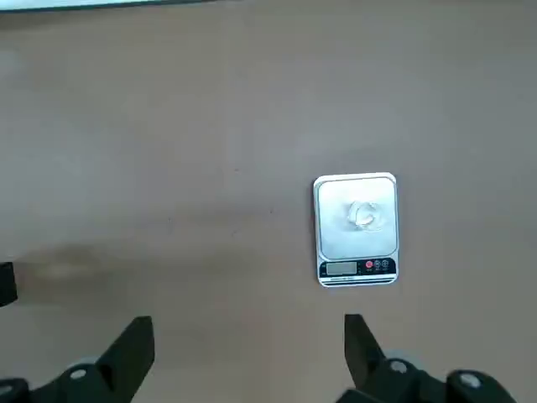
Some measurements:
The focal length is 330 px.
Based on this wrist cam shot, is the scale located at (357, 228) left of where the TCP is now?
nope
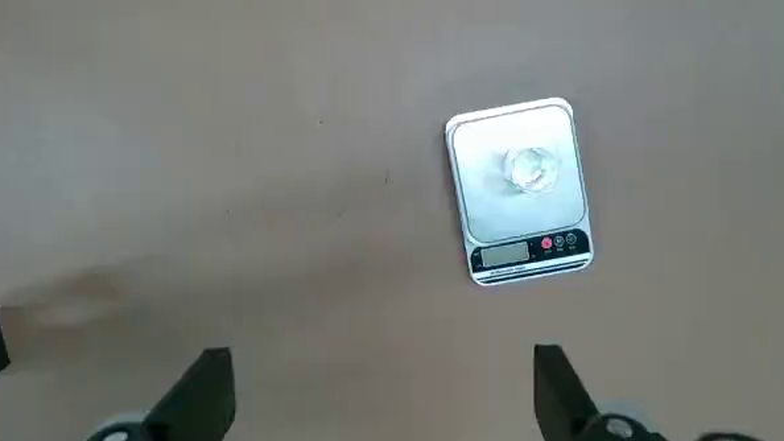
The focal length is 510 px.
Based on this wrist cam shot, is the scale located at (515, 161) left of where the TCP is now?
nope
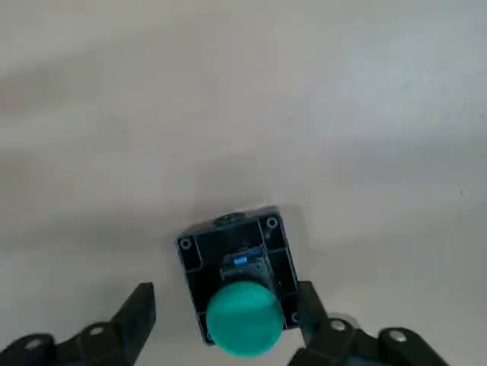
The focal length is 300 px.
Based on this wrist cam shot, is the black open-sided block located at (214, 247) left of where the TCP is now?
yep
